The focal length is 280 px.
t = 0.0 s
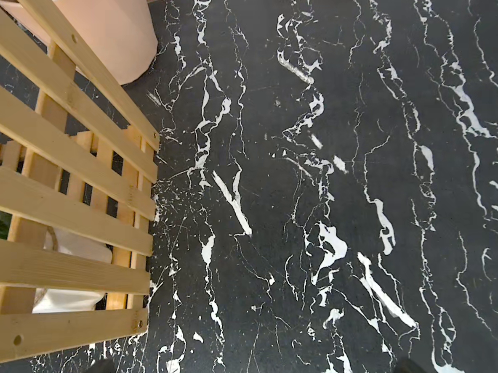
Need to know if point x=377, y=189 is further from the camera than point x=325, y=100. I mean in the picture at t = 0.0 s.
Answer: No
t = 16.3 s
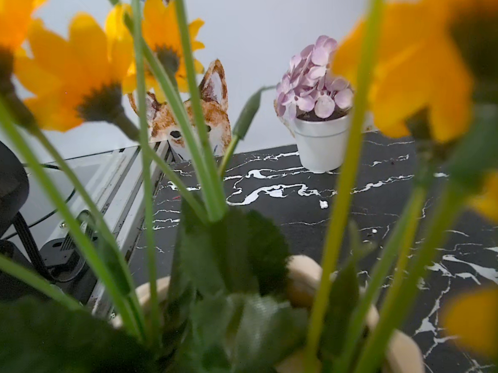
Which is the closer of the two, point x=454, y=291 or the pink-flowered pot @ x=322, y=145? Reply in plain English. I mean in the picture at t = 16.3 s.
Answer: Point x=454, y=291, it seems.
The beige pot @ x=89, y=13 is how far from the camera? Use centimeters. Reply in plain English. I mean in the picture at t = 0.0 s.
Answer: The beige pot @ x=89, y=13 sits about 28.6 cm away.
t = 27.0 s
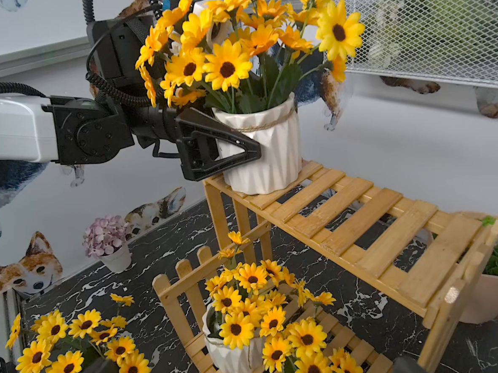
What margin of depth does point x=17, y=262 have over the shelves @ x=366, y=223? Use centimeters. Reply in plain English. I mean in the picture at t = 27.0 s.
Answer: 41.3 cm more distance.
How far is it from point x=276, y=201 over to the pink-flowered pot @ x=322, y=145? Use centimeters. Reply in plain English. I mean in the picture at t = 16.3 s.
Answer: Around 7.5 cm, point to point.
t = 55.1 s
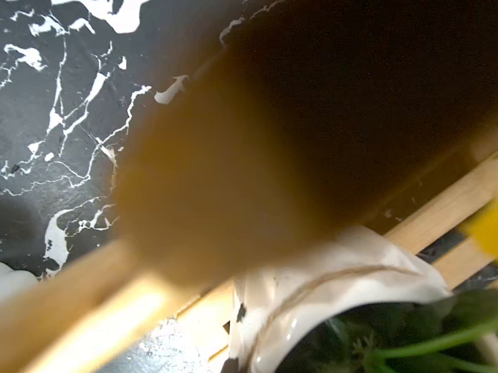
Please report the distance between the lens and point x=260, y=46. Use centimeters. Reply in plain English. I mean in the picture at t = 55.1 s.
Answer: Around 17.1 cm.
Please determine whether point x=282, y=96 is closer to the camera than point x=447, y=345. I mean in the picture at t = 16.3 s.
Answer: No
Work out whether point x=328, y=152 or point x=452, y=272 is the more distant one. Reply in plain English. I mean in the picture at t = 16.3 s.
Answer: Point x=328, y=152 is further away.
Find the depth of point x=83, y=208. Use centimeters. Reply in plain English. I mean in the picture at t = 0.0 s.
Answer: Approximately 20.6 cm.
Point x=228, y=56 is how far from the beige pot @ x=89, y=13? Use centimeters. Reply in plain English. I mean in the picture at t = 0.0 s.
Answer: I'd say 15.2 cm.
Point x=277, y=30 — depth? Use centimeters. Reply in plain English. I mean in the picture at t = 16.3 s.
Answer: 39.5 cm.
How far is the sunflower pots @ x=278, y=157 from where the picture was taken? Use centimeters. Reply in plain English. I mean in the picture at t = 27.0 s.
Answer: 29.1 cm, roughly.
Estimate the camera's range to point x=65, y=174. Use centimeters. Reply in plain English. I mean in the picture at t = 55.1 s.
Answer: It's roughly 17.4 cm from the lens.
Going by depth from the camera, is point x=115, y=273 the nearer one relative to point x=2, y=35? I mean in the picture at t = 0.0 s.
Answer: No
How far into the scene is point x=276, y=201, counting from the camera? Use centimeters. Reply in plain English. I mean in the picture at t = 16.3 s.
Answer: I'd say 28.9 cm.
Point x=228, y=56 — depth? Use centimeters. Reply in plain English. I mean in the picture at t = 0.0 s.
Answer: Depth: 37.2 cm.
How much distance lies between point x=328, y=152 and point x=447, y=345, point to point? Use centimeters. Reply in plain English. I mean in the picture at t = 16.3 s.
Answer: Estimated: 19.4 cm.
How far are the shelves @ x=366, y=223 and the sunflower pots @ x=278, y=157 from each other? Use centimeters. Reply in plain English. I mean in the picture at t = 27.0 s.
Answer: It comes to 10.4 cm.
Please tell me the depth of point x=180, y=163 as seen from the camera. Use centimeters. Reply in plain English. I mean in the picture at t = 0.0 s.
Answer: 33.1 cm.
